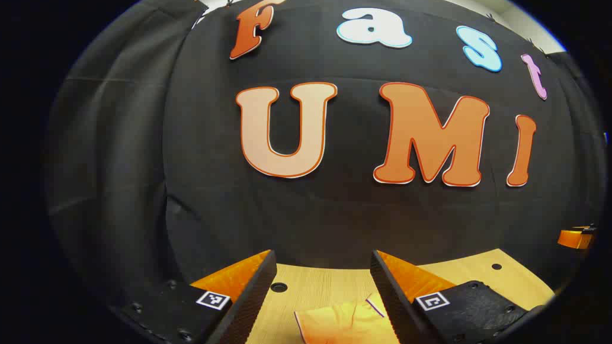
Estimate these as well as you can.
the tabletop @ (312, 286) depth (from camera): 520 millimetres
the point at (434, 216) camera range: 485 millimetres
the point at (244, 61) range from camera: 531 millimetres
